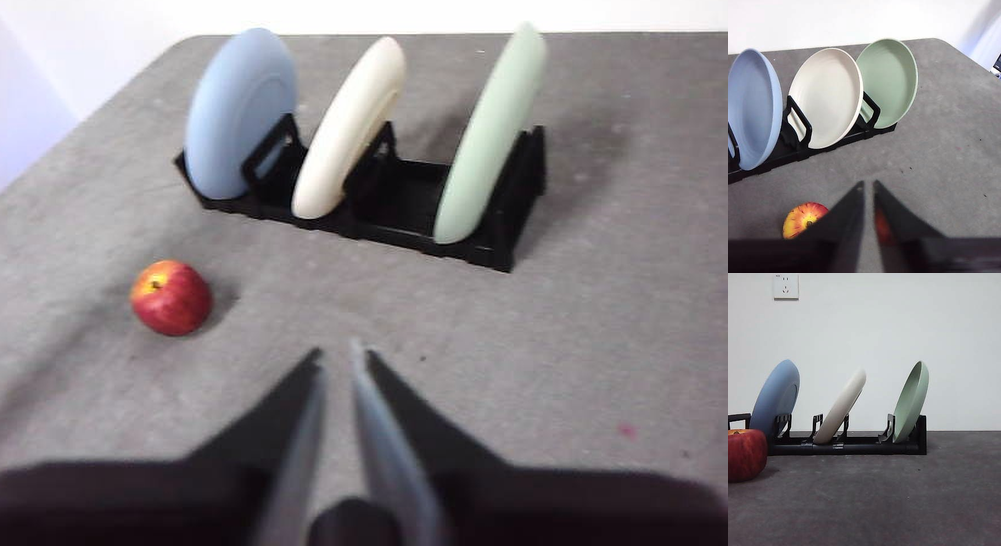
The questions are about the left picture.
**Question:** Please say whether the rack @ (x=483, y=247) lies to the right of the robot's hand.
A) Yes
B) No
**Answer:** A) Yes

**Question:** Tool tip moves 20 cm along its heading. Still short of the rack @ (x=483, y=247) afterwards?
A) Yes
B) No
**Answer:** A) Yes

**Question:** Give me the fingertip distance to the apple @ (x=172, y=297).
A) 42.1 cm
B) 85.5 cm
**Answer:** A) 42.1 cm

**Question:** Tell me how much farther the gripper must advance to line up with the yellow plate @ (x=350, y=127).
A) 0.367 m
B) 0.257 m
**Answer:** A) 0.367 m

